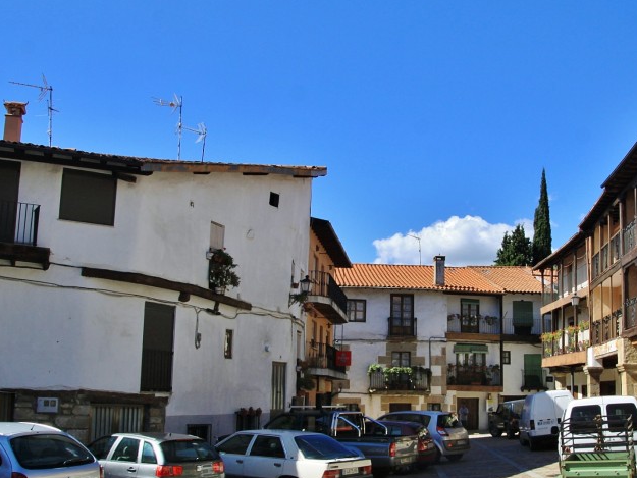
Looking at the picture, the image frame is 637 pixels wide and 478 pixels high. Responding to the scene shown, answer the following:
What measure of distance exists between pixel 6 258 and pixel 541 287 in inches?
1426

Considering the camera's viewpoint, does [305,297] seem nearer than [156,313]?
No

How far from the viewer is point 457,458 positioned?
24299mm

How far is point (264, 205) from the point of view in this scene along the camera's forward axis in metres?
24.9

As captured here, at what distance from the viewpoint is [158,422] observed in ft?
62.3

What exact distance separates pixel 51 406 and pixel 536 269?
3190cm

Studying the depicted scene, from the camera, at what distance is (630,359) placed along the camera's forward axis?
1006 inches

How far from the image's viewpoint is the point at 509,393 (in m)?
45.5

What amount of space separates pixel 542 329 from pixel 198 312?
3068 cm

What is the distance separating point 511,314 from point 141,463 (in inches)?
1455

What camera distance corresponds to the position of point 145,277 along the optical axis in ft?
62.3

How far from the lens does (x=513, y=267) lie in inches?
2059

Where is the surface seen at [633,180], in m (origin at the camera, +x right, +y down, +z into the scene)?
(10.76, -2.00, 25.75)

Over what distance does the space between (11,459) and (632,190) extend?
22391 mm

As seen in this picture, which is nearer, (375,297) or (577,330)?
(577,330)

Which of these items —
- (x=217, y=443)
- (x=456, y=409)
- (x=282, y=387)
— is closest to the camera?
(x=217, y=443)

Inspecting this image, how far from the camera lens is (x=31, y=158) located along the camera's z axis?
59.2 feet

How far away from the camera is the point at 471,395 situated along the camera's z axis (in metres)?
45.4

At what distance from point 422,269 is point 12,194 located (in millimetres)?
35225

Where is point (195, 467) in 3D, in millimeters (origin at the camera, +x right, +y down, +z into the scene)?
(-2066, 3850, 13135)

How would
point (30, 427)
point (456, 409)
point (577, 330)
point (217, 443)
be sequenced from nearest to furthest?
point (30, 427)
point (217, 443)
point (577, 330)
point (456, 409)

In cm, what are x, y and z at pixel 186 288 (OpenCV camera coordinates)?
(-336, 129, 2018)

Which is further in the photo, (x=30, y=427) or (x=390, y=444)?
(x=390, y=444)
